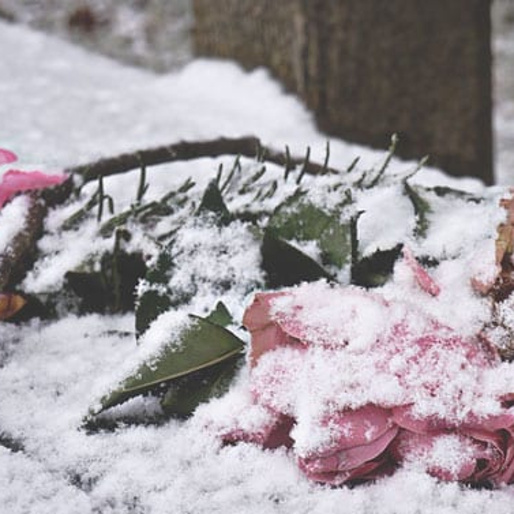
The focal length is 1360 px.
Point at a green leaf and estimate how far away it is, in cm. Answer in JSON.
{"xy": [179, 360], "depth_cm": 45.9}
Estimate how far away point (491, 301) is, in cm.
44.4
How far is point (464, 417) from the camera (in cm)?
42.4
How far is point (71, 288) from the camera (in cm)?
54.1
